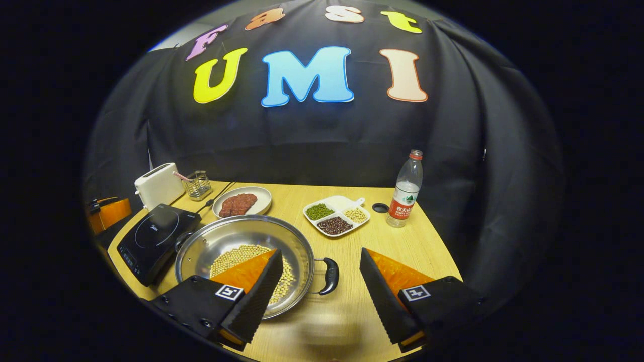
Of the spot at pixel <222, 216> and the spot at pixel <368, 112>, the one farther from the camera is the spot at pixel <368, 112>.
Along the optical axis, the spot at pixel <357, 110> lies beyond the spot at pixel <262, 209> by 8.0 cm.
Of the spot at pixel <324, 233> and the spot at pixel <352, 293>, the one nearer the lens is the spot at pixel <352, 293>.
The distance from the spot at pixel <352, 293> to the steel pot at <231, 239> is 28.9 cm.
The camera depth at the steel pot at <231, 239> is 31.4 cm.
